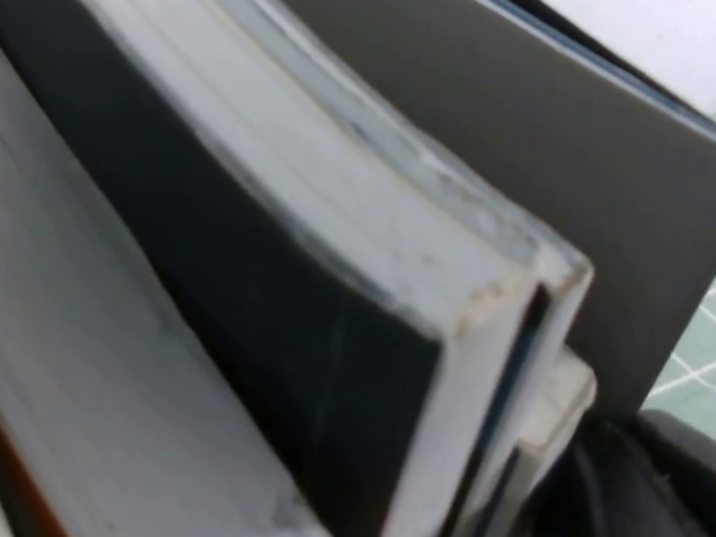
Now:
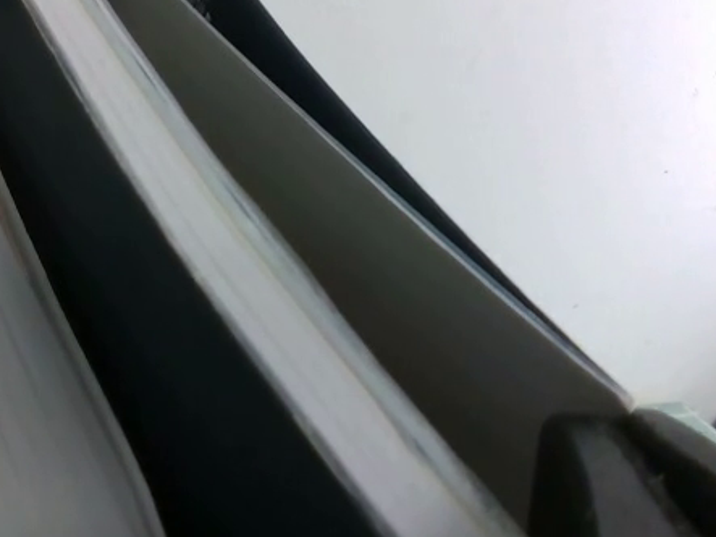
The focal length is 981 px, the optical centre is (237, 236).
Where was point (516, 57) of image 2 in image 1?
out of view
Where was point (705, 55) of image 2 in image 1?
out of view
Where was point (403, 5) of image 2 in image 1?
out of view
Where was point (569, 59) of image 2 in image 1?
out of view
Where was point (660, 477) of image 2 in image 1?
on the gripper
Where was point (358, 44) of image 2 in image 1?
out of view
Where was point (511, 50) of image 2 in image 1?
out of view
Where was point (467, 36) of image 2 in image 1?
out of view
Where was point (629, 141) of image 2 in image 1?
out of view
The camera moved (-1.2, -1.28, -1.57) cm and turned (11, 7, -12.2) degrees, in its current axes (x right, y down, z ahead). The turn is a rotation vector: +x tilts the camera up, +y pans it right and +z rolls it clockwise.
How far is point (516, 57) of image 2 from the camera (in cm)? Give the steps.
Match in image 1: out of view, so can't triangulate
Depth ≈ 41.9 cm
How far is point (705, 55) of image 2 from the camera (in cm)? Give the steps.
Match in image 1: out of view, so can't triangulate
Depth ≈ 49.2 cm
